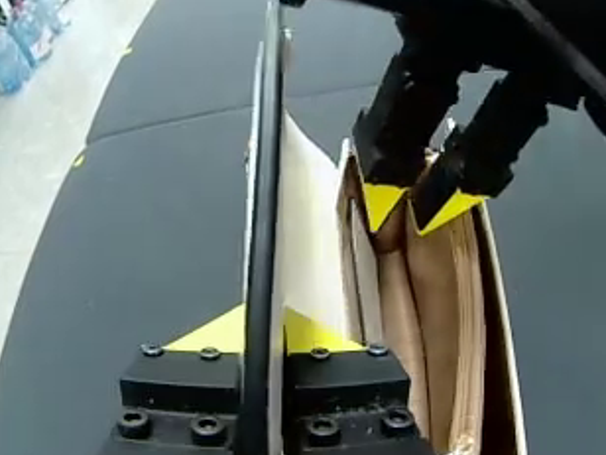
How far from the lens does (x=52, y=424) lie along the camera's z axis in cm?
26.7

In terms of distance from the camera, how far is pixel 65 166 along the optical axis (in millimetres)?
1777

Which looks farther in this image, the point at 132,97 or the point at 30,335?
the point at 132,97

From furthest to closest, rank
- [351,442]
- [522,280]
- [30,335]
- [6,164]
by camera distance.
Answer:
[6,164]
[30,335]
[522,280]
[351,442]

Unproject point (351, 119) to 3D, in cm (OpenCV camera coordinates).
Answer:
(5.1, -11.0, 41.7)

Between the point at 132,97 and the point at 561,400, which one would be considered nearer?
the point at 561,400

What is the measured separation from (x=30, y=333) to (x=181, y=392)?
33.9cm

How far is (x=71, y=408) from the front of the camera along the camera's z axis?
0.275 meters

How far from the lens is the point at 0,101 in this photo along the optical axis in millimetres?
2421

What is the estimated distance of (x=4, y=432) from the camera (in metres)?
0.261

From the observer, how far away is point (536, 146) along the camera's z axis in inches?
13.84

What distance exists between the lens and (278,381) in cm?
8.5

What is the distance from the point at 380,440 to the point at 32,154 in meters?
2.383

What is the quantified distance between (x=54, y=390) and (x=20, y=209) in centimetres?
177.3

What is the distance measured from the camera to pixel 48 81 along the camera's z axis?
95.03 inches

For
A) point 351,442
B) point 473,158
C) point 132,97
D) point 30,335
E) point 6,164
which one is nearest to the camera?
point 351,442

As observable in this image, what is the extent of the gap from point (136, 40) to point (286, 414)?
725mm

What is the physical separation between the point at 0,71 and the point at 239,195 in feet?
10.045

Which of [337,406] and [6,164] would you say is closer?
[337,406]

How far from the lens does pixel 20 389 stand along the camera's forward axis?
0.940 feet

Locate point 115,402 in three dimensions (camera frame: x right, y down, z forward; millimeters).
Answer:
(-138, 140, 277)

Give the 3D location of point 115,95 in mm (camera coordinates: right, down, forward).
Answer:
(-271, -186, 536)

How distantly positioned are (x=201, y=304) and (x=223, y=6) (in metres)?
0.563
